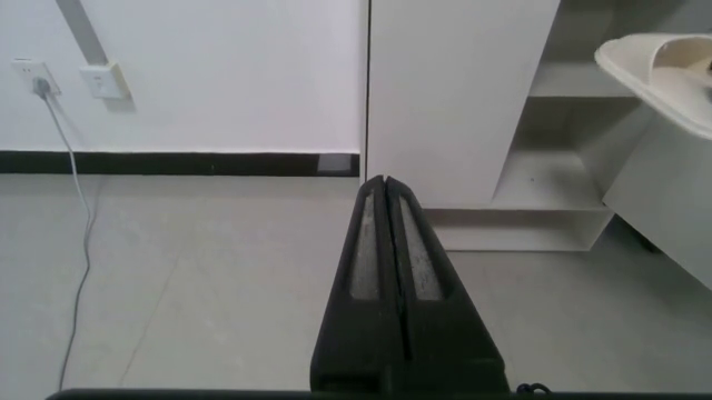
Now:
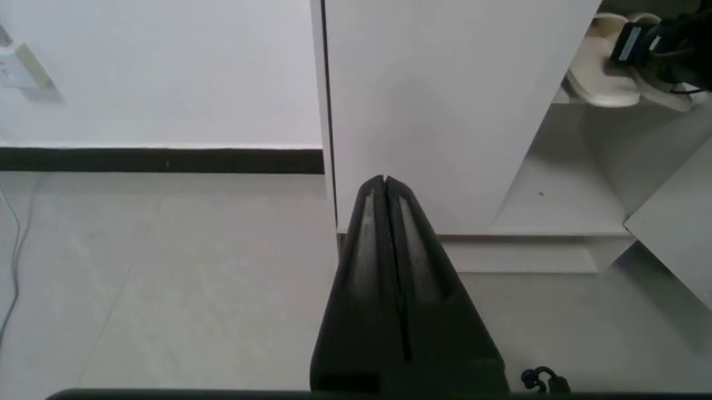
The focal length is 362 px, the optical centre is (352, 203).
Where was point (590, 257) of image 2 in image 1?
[576, 235]
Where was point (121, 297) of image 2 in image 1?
[178, 270]
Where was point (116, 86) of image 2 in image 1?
[182, 97]
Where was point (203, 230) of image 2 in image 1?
[245, 219]
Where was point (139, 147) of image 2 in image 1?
[192, 151]
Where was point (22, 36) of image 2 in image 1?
[117, 56]
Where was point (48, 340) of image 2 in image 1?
[117, 304]
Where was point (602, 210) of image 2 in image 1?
[581, 189]
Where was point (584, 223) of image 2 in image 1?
[567, 198]
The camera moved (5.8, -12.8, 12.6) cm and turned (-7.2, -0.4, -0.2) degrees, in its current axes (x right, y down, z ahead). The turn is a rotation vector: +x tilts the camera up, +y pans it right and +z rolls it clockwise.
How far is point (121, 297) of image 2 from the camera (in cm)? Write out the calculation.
In image 1: (178, 270)
Lens distortion: small
With the camera's turn undone = (178, 270) rotated by (7.2, 0.4, 0.2) degrees = (184, 223)
Shift in y = 223 − 297 = -74 px
Pixels from centre = 223 − 203 = 20 px
Depth = (focal length × move down − pixels from centre × move ahead) ÷ shift = (362 × (-12.8) − 20 × 12.6) ÷ (-74) = (-4633.6 − 252) ÷ (-74) = -4885.6 ÷ (-74) = 66.0 cm
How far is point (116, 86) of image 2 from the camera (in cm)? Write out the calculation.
In image 1: (182, 97)
Lens distortion: small
With the camera's turn undone = (182, 97) rotated by (7.2, 0.4, 0.2) degrees = (178, 45)
Shift in x = 178 − 116 = 62 px
Pixels from centre = 178 − 352 = -174 px
Depth = (focal length × move right − pixels from centre × move ahead) ÷ shift = (362 × 5.8 − (-174) × 12.6) ÷ 62 = (2099.6 − (-2192.4)) ÷ 62 = 4292 ÷ 62 = 69.2 cm
